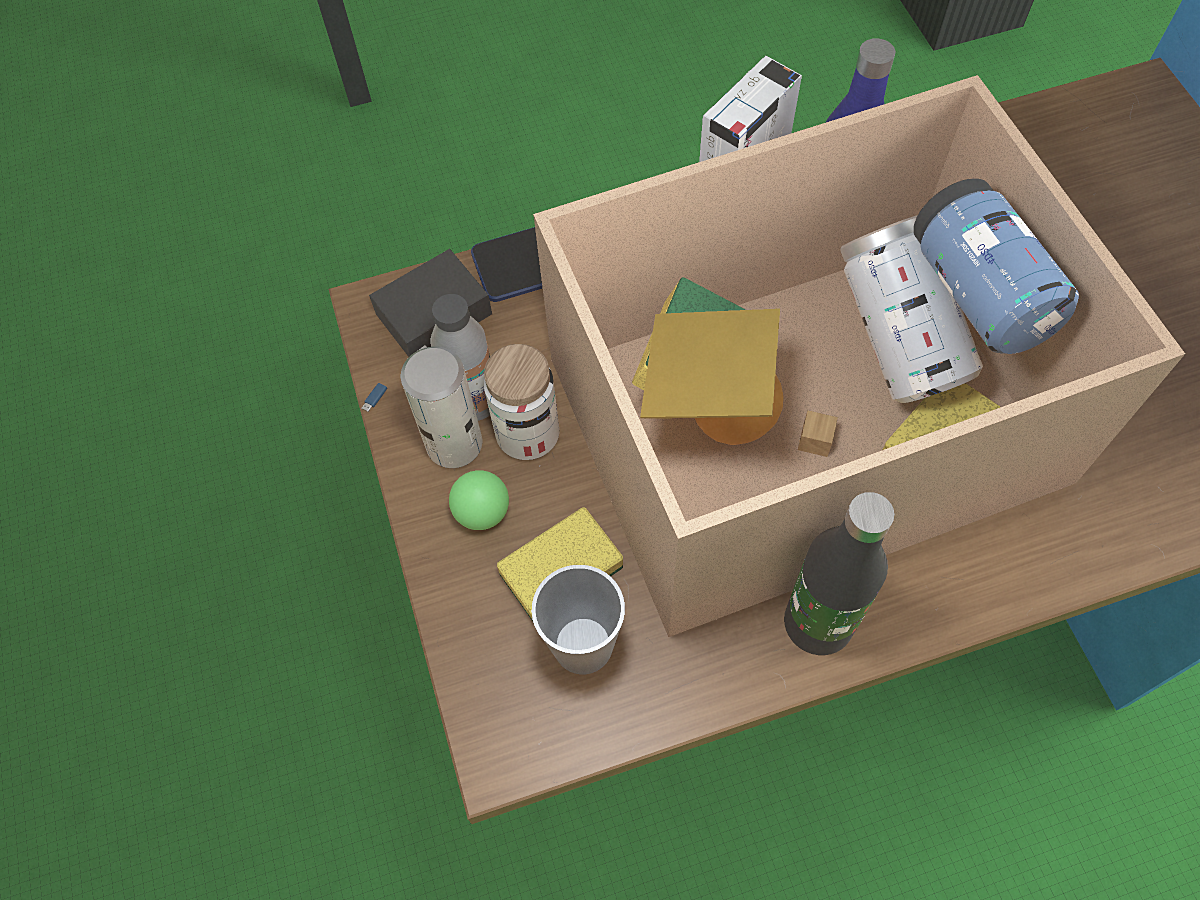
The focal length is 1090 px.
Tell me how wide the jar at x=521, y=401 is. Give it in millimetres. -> about 56 millimeters
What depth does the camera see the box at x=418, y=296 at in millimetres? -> about 1060 millimeters
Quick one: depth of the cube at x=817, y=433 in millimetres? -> about 984 millimeters
